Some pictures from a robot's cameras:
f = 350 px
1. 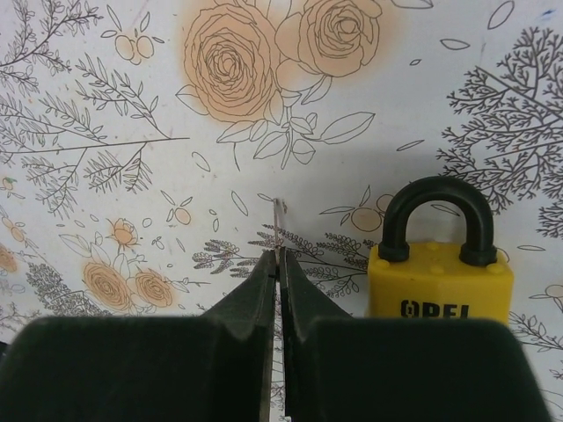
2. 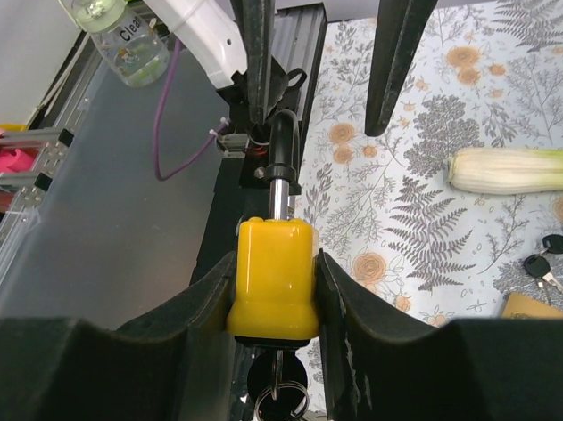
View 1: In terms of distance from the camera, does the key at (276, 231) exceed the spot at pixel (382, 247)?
yes
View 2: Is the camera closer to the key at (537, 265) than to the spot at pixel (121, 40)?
yes
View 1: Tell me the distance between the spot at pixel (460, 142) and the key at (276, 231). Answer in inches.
The spot at pixel (460, 142) and the key at (276, 231) are 3.1 in apart.
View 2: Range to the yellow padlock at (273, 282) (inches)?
Measured from the camera, the yellow padlock at (273, 282) is 4.0 in away.
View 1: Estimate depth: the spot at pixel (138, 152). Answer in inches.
The spot at pixel (138, 152) appears at a camera distance of 6.4 in.
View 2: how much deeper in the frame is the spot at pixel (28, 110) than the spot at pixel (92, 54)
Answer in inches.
The distance from the camera to the spot at pixel (28, 110) exceeds that to the spot at pixel (92, 54) by 48.7 in.
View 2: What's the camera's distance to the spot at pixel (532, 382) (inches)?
Along the camera's viewing axis, the spot at pixel (532, 382) is 1.2 in out.
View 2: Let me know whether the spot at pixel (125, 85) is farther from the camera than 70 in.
no
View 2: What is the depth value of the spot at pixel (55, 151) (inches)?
The spot at pixel (55, 151) is at a depth of 28.7 in.
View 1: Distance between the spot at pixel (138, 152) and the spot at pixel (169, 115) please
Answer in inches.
The actual distance between the spot at pixel (138, 152) and the spot at pixel (169, 115) is close to 1.1 in.
